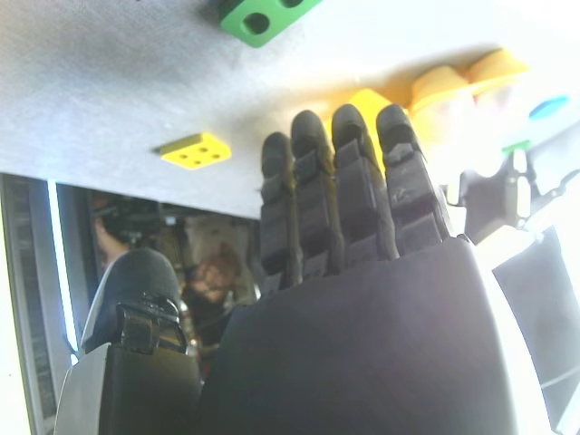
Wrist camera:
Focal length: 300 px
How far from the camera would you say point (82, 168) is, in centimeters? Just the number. 21.8
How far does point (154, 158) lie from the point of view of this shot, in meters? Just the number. 0.232
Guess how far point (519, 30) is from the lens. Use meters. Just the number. 0.191
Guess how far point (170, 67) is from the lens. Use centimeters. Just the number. 14.9
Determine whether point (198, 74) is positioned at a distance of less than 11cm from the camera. Nope.
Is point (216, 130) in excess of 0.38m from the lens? Nope.
